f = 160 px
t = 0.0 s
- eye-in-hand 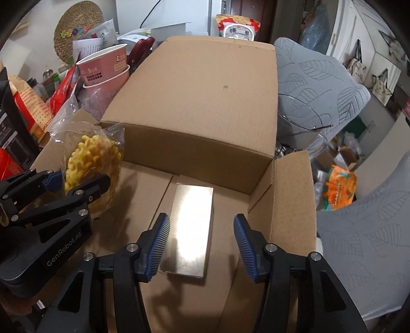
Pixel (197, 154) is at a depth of eighteen centimetres.
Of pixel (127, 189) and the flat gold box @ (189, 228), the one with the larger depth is pixel (127, 189).
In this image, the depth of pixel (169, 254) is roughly fourteen centimetres.
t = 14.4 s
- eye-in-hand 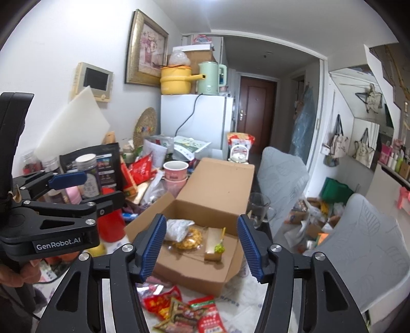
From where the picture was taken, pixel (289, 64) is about one hundred seventy-nine centimetres away.
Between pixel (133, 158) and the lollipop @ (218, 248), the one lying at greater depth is pixel (133, 158).
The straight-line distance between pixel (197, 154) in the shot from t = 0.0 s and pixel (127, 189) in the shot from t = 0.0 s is twelve centimetres.
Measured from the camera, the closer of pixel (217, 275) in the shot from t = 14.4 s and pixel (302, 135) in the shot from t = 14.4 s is pixel (217, 275) in the shot from t = 14.4 s.
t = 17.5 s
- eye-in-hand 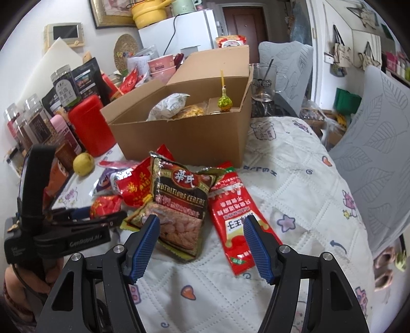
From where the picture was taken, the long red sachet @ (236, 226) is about fifteen centimetres away.
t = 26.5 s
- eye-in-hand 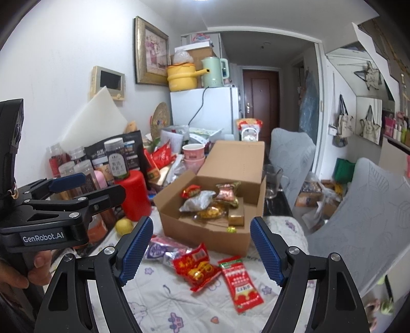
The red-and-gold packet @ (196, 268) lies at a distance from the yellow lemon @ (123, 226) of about twenty-five centimetres.
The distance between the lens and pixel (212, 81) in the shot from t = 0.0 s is eighteen centimetres.
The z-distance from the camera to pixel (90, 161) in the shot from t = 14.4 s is thirty-one centimetres.
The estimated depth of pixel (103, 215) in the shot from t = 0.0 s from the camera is nineteen centimetres.
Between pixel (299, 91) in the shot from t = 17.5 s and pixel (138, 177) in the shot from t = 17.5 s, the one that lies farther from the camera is pixel (299, 91) in the shot from t = 17.5 s.
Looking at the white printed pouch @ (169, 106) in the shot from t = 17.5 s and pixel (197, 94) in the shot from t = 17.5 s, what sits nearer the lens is the white printed pouch @ (169, 106) in the shot from t = 17.5 s.
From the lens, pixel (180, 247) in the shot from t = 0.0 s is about fourteen centimetres away.
